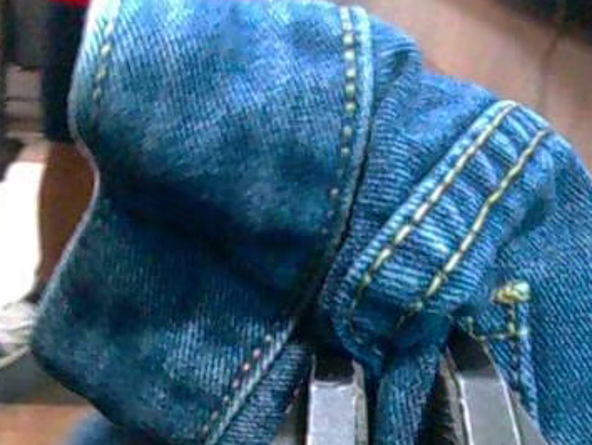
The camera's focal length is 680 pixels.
d_depth(the point at 173,390, the point at 343,434) = 0.022 m.
the point at 234,422 distance from lens = 0.097 m.
depth of the point at 551,404 = 0.099 m.
viewer distance to the point at 278,266 = 0.099 m.
the point at 276,124 depth from viewpoint = 0.095 m.
the point at 551,404 → the point at 224,178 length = 0.058 m.
depth at the point at 224,178 = 0.093 m.
